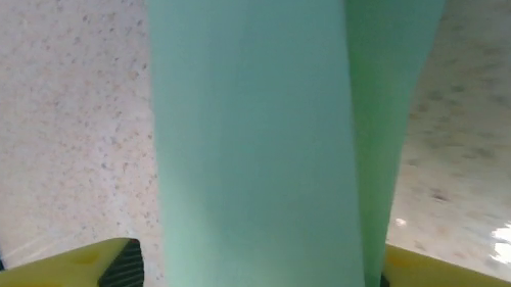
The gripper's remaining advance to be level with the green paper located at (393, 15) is 1.6 inches.
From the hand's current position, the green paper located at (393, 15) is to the right.
